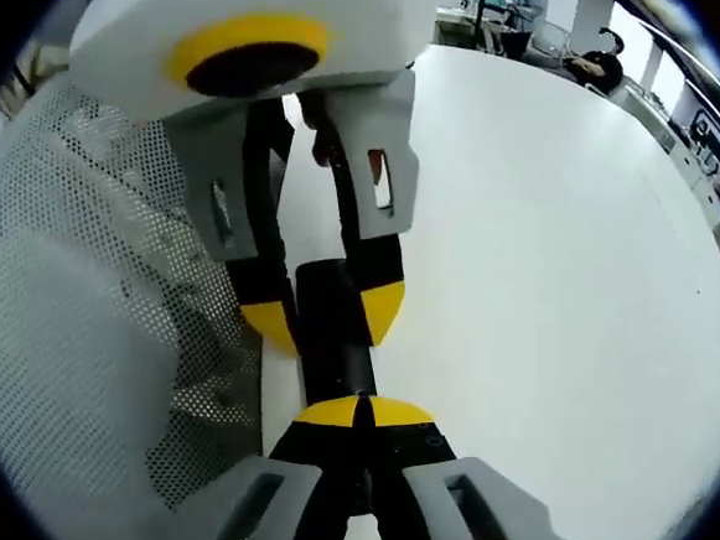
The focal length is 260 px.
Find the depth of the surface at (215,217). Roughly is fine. From the lens, the surface at (215,217) is about 9 cm away.
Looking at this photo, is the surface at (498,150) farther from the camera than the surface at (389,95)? Yes
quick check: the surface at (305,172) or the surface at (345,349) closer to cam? Of the surface at (305,172) and the surface at (345,349), the camera is closer to the surface at (345,349).
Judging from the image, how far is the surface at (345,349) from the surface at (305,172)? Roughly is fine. The surface at (305,172) lies at a distance from the surface at (345,349) of about 16 cm.
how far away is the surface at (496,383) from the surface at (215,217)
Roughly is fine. A straight line from the surface at (215,217) to the surface at (496,383) would be 17 cm long.
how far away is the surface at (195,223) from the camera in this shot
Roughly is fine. The camera depth at the surface at (195,223) is 9 cm.
